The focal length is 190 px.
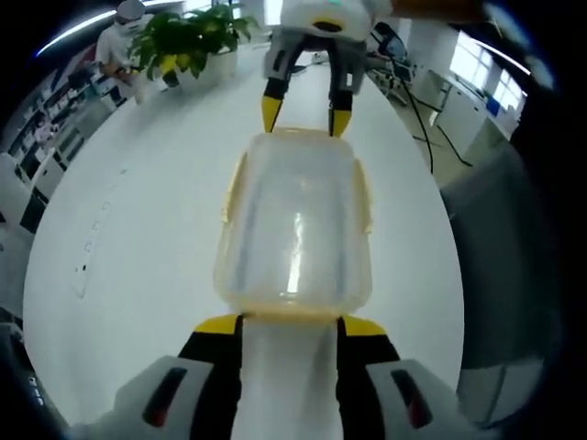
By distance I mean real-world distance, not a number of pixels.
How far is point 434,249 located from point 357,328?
197mm

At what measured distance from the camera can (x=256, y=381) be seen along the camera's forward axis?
139 millimetres

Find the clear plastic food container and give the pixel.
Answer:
(295,228)

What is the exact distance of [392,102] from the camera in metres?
2.28

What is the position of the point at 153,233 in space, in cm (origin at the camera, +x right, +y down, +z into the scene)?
(-18.4, 0.9, 21.2)

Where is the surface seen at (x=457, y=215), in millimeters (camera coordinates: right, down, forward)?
(283, -18, 238)

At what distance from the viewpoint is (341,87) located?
0.518 feet

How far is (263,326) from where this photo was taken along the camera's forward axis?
0.17 m

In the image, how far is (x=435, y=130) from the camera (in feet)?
6.63

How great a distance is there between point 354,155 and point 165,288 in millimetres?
308

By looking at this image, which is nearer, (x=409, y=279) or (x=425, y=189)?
(x=409, y=279)

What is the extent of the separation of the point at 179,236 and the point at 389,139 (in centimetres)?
38.8

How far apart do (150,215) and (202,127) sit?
8.17 inches

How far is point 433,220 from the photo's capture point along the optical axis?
228mm

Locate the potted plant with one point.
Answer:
(188,41)

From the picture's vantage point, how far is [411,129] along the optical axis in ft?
6.24

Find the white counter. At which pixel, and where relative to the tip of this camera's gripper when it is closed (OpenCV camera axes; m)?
(147, 228), offset (-0.197, -0.047, 0.091)

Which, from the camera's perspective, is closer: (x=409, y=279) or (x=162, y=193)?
(x=409, y=279)

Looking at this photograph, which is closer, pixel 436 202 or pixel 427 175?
pixel 436 202

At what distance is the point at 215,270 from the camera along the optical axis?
18.9 centimetres
